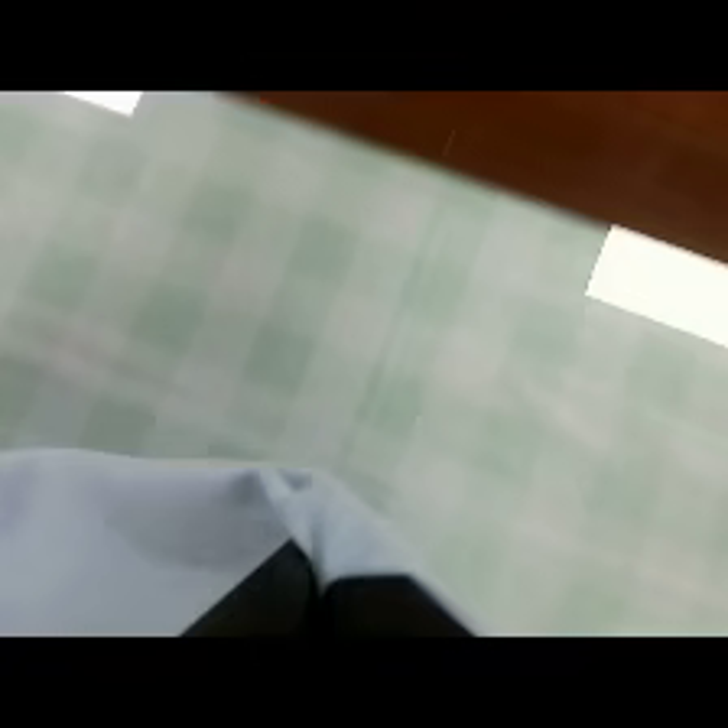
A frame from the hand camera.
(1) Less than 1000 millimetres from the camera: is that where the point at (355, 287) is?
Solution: Yes
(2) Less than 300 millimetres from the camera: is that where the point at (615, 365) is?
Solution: No
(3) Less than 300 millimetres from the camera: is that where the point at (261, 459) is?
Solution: No
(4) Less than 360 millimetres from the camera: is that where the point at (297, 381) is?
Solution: No
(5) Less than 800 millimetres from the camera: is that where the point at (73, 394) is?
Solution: Yes
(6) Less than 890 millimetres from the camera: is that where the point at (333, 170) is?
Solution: Yes
